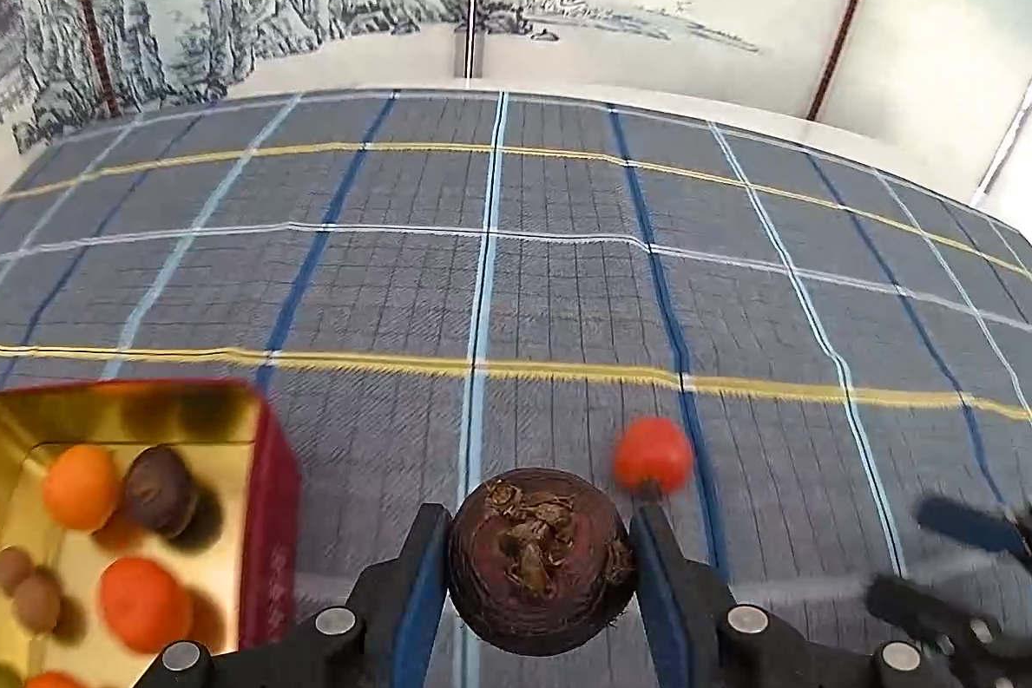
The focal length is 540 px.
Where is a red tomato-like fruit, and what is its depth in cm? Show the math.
Pixel: (654, 449)
Opposite edges: (614, 452), (692, 456)
Size in pixels = √((692 - 614)² + (456 - 452)²) = 78 px
Real size ≈ 3.2 cm
Depth = focal length × real size / size in pixels = 540 × 3.2 / 78 = 22.2 cm
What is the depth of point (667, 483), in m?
0.208
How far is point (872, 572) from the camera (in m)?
0.208
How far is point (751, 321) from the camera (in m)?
0.299
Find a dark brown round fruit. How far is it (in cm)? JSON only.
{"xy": [543, 571], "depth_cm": 9.2}
